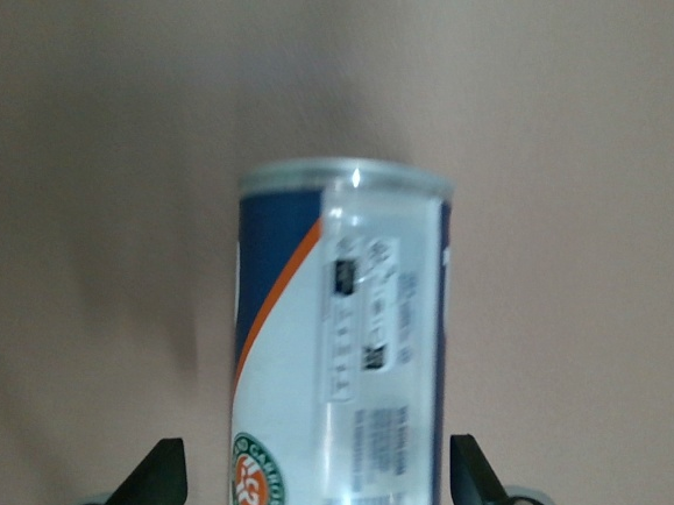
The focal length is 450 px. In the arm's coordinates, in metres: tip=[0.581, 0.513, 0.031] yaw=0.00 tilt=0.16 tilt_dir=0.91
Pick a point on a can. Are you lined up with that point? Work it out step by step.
Can: at (339, 372)
Going straight down, the gripper lands at: (319, 444)
Offset right in the picture: about 0.004 m
Offset up in the picture: about 0.034 m
Picture right, in the arm's axes = (cos(yaw), sin(yaw)) = (cos(0.00), sin(0.00)) = (1.000, 0.000)
Picture up, in the arm's axes = (-sin(yaw), cos(yaw)) = (0.000, 1.000)
Move = offset right * picture right + offset up * picture up = 0.004 * (1.000, 0.000) + 0.034 * (0.000, 1.000) = (0.004, 0.034) m
Goal = tip + move = (0.581, 0.513) + (0.004, 0.034) = (0.585, 0.547) m
Length of the move = sqrt(0.004^2 + 0.034^2) = 0.034 m
Lined up (within 0.02 m)? 0.034 >= 0.02, so no
